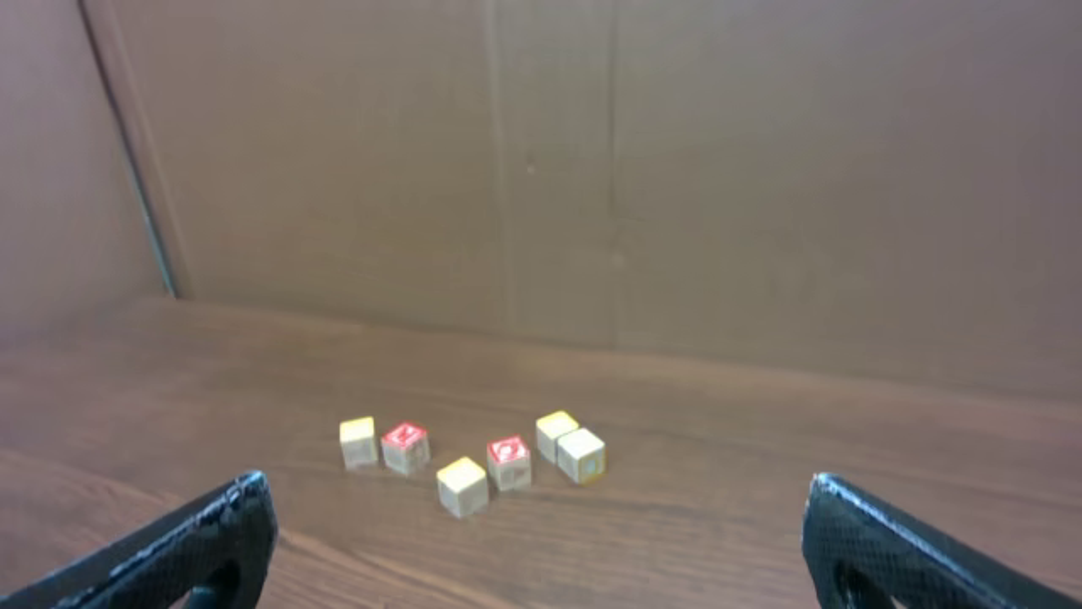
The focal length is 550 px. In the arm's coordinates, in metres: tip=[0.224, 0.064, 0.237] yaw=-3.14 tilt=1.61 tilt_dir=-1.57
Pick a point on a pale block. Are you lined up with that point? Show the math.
Pale block: pixel (460, 479)
Where the gripper would land if it went straight down: below the picture
Offset right in the picture ≈ -0.075 m
Offset up in the picture ≈ 0.275 m
Picture right, in the arm's axes = (cos(yaw), sin(yaw)) = (cos(-3.14), sin(-3.14)) = (-1.000, -0.002)
Picture up, in the arm's axes = (-sin(yaw), cos(yaw)) = (0.002, -1.000)
Move = offset right × picture right + offset up × picture up = -0.075 × (-1.000, -0.002) + 0.275 × (0.002, -1.000) = (0.076, -0.275) m
Goal = tip + move = (0.224, 0.064) + (0.076, -0.275) = (0.300, -0.211) m
Distance to move = √(0.076² + (-0.275)²) = 0.285 m
Lined up (within 0.02 m)? 0.285 ≥ 0.02, so no
